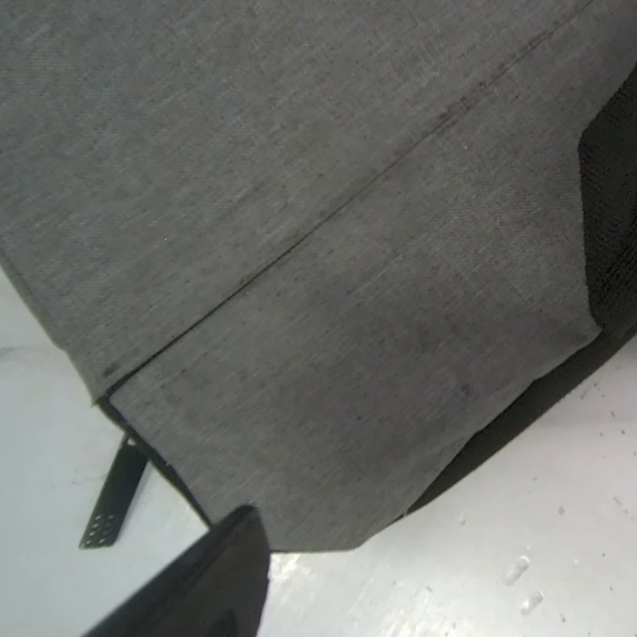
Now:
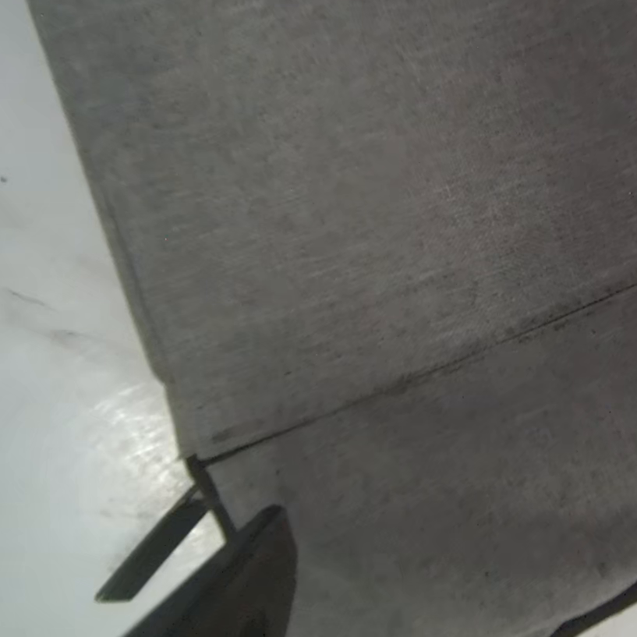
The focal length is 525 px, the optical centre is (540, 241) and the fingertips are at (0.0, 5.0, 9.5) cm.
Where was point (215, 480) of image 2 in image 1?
[118, 407]
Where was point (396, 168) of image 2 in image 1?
[195, 118]
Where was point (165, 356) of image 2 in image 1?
[56, 325]
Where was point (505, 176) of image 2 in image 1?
[281, 90]
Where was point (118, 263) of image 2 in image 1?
[5, 268]
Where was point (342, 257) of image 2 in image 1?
[172, 203]
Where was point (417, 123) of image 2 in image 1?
[201, 76]
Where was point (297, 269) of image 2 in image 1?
[138, 224]
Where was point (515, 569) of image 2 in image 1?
[384, 408]
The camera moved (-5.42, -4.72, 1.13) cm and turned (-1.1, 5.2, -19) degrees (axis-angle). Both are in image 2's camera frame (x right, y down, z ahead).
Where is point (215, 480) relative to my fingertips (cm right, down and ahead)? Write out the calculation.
Same point in image 1: (118, 407)
Lens distortion: small
Without the rotation = (118, 407) rotated by (1.1, -5.2, 19) degrees = (2, 244)
Disparity in y = 244 − 480 = -236 px
Pixels from centre = 244 − 241 = 3 px
Depth = (focal length × move down − pixels from centre × move ahead) / disparity = (525 × (-4.72) − 3 × 1.13) / (-236) = (-2478 − 3.39) / (-236) = -2481.39 / (-236) = 10.5 cm
Right of the camera ≈ -6.5 cm
Down from the camera ≈ 4.5 cm
From the fingertips = (right, down, depth) − fingertips = (-6.5, 4.5, 10.5) − (0.0, 5.0, 9.5) = (-6.5, -0.5, 1.0) cm
Between the fingers? no
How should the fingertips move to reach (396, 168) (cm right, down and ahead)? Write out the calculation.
Same point in image 1: (195, 118)
Lens distortion: small
Without the rotation = (195, 118) rotated by (1.1, -5.2, 19) degrees = (187, -22)
Disparity in x = 187 − 396 = -209 px
Pixels from centre = 187 − 540 = -353 px
Depth = (focal length × move right − pixels from centre × move ahead) / disparity = (525 × (-5.42) − (-353) × 1.13) / (-209) = (-2845.5 − (-398.89)) / (-209) = -2446.61 / (-209) = 11.7 cm
Right of the camera = (x − centre x) × depth / focal length = (396 − 540) × 11.7 / 525 = -3.2 cm
Down from the camera = (y − centre y) × depth / focal length = (168 − 241) × 11.7 / 525 = -1.6 cm
From the fingertips = (right, down, depth) − fingertips = (-3.2, -1.6, 11.7) − (0.0, 5.0, 9.5) = (-3.2, -6.6, 2.2) cm
Between the fingers? no
